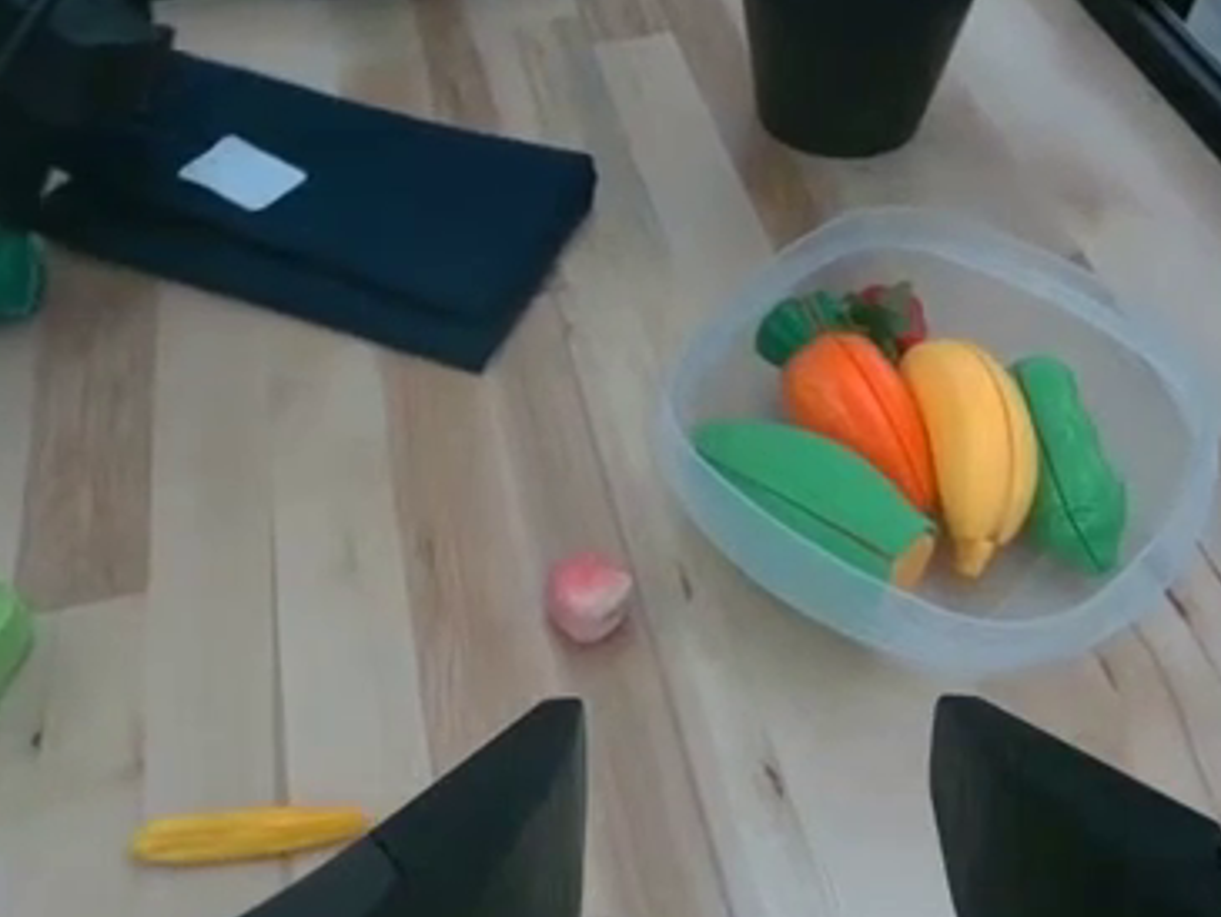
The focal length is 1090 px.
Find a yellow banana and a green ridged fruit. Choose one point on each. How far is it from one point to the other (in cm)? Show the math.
Yellow banana: at (985, 456), depth: about 35.9 cm
Green ridged fruit: at (801, 473), depth: about 34.4 cm
Offset across the image: about 6.3 cm
Depth offset = 35.9 - 34.4 = 1.5 cm
Distance = sqrt(offset across the image^2 + depth offset^2) = sqrt(6.3^2 + 1.5^2) = 6.5 cm
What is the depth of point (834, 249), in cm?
41.2
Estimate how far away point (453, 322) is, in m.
0.444
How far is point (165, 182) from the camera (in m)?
0.480
